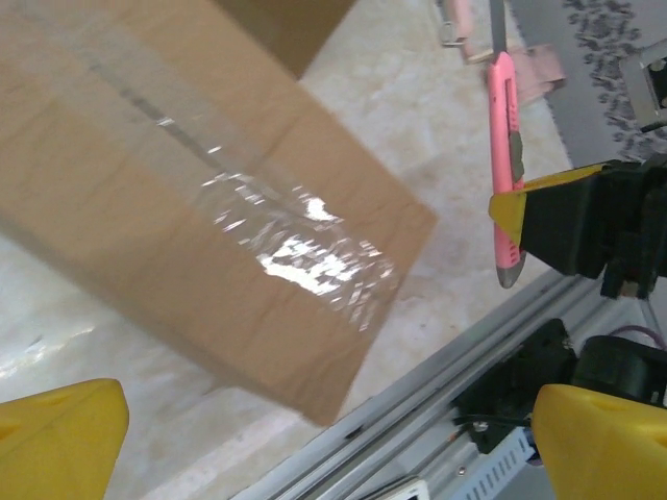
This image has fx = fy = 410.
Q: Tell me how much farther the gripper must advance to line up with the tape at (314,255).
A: 11.0 cm forward.
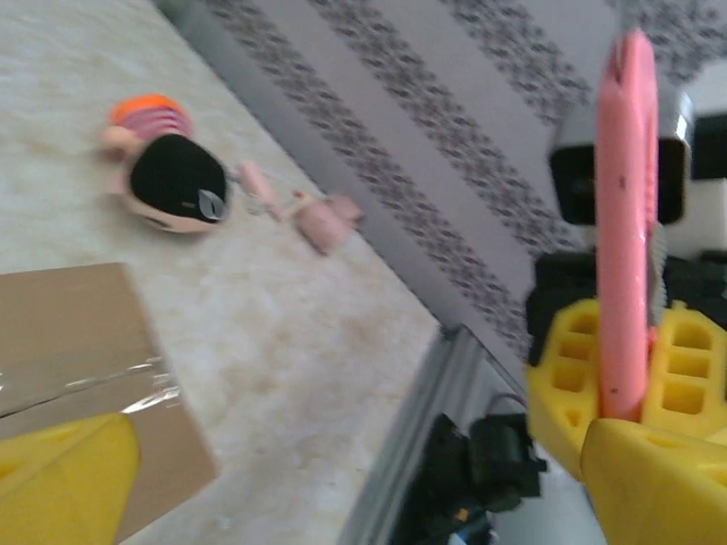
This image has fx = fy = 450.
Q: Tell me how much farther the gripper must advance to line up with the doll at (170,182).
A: 35.5 cm forward.
